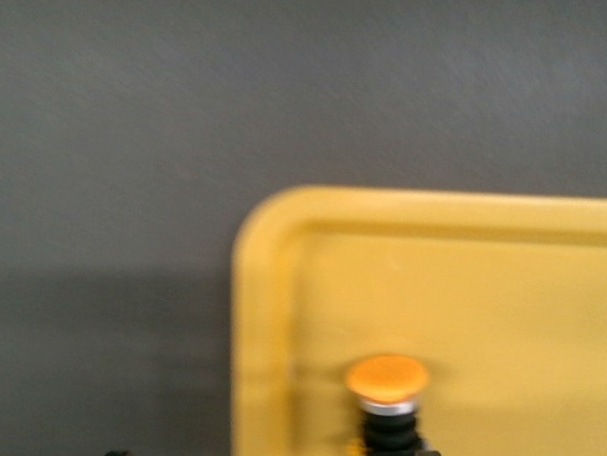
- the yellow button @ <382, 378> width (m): 0.04
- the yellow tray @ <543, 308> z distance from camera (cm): 25
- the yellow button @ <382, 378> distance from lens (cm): 23
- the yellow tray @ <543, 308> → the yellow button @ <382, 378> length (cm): 9
